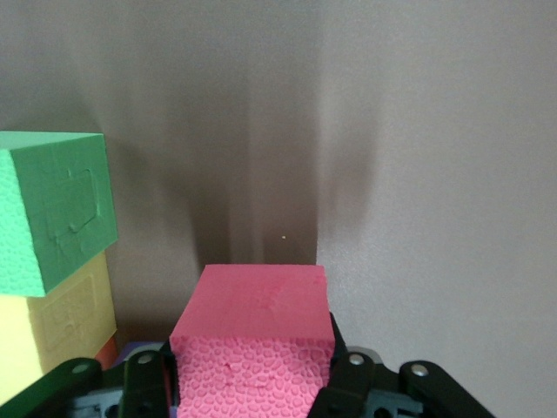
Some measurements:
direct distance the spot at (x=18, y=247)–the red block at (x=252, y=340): 9.6 cm
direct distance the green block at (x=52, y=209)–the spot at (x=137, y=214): 5.2 cm
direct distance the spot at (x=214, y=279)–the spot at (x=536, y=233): 16.9 cm
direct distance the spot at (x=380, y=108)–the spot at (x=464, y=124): 4.2 cm
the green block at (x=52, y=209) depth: 13.7 cm
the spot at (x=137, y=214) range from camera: 18.7 cm
